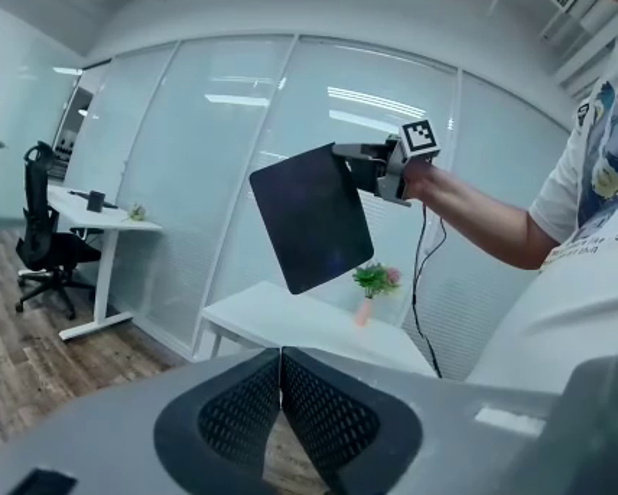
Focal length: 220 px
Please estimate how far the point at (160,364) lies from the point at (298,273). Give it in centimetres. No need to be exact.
144 cm
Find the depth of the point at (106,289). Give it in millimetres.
1102 mm
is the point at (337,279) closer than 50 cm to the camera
no
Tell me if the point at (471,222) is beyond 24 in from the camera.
no
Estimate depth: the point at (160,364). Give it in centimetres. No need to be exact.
119 cm
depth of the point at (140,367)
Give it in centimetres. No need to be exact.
107 cm
